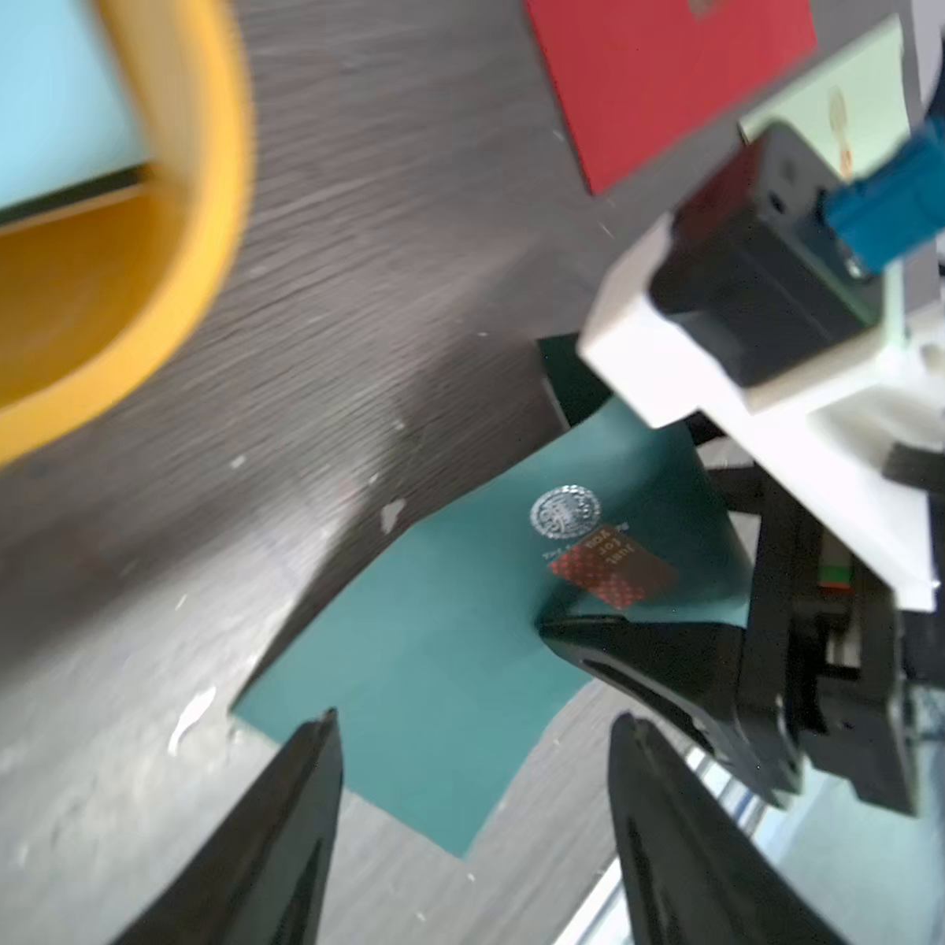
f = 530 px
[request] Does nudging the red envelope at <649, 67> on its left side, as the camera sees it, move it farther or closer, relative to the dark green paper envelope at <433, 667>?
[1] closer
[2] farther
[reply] 2
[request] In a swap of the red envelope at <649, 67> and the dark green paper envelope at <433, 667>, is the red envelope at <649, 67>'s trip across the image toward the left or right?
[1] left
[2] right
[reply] 1
